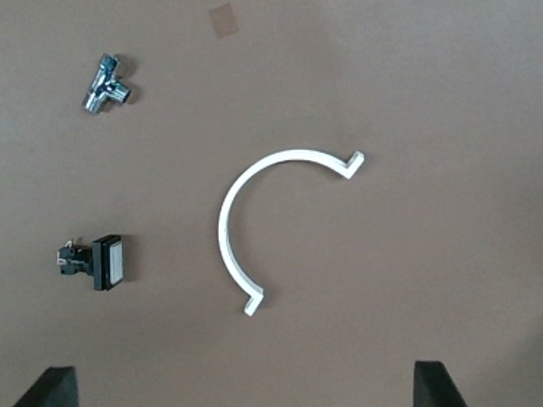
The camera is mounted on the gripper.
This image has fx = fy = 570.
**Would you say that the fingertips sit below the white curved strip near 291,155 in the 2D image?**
Yes

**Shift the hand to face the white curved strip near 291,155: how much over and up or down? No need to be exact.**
0.02 metres right; 0.03 metres up

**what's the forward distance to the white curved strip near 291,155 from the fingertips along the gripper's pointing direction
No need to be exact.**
Approximately 0.41 metres

